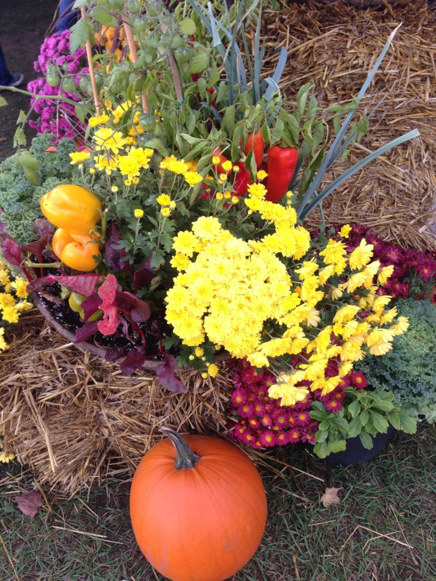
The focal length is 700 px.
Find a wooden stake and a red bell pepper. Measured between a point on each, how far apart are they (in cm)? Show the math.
Wooden stake: at (92, 69), depth ≈ 115.2 cm
Red bell pepper: at (280, 171), depth ≈ 120.2 cm
Offset across the image ≈ 34.9 cm
Depth offset = 120.2 - 115.2 = 5.0 cm
Total distance = √(offset across the image² + depth offset²) = √(34.9² + 5.0²) = 35.3 cm
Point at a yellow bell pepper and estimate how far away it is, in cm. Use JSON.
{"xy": [71, 209], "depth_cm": 109.7}
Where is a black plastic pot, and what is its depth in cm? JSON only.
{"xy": [359, 450], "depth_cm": 140.8}
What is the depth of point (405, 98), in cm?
154.2
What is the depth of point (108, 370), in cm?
132.8
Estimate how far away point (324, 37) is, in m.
1.475
